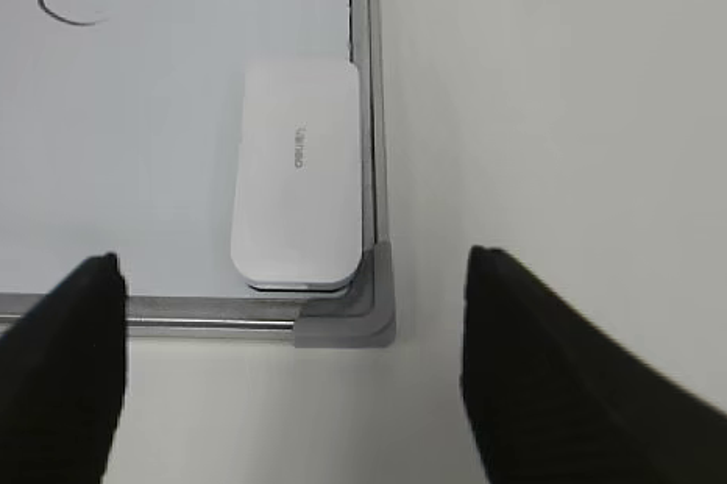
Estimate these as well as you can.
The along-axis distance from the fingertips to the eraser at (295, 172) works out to 24.1 cm.
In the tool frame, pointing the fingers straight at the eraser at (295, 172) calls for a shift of 0.7 cm right and 9.8 cm down.
